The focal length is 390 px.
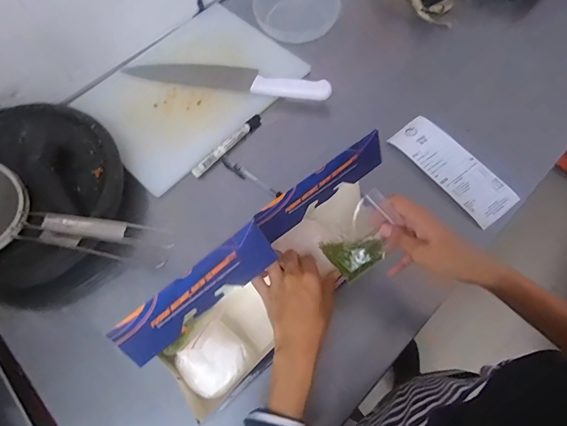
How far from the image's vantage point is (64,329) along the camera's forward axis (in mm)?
519

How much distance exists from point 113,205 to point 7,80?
0.901 feet

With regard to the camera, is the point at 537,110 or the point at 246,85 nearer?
the point at 246,85

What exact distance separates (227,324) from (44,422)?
248 mm

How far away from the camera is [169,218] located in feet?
1.925

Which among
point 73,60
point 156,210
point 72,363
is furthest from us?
point 73,60

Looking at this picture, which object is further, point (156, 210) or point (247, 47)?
point (247, 47)

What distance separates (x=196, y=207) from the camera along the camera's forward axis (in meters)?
0.594

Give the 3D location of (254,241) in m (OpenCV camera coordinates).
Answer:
(-0.030, 0.030, 0.400)

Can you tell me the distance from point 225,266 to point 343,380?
243mm

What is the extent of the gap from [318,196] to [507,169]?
4.512 feet

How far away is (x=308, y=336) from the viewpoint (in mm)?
387

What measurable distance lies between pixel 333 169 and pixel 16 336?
1.522ft

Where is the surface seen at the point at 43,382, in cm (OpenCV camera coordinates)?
(-30.3, 21.4, 48.5)

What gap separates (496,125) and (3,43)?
1.597 metres

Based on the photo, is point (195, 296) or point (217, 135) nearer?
point (195, 296)

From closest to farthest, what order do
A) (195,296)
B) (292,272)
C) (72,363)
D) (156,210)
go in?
(195,296), (292,272), (72,363), (156,210)

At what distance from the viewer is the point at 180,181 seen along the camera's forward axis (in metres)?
0.595

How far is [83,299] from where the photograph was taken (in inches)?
21.37

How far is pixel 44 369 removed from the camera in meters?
0.492

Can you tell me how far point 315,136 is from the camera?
0.652 m

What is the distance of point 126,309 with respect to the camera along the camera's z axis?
0.549 meters

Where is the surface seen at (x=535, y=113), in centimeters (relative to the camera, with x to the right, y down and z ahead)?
(99.1, -39.0, 151.5)
